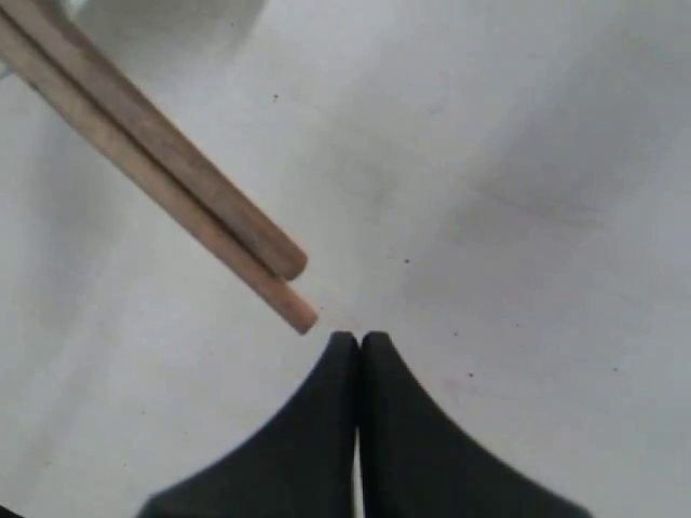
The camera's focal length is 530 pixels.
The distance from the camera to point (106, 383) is 19cm.
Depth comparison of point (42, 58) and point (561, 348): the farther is point (561, 348).
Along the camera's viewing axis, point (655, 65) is 13cm out.
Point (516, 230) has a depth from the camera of 15cm.
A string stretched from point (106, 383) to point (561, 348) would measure 15cm.
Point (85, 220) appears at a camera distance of 17cm.
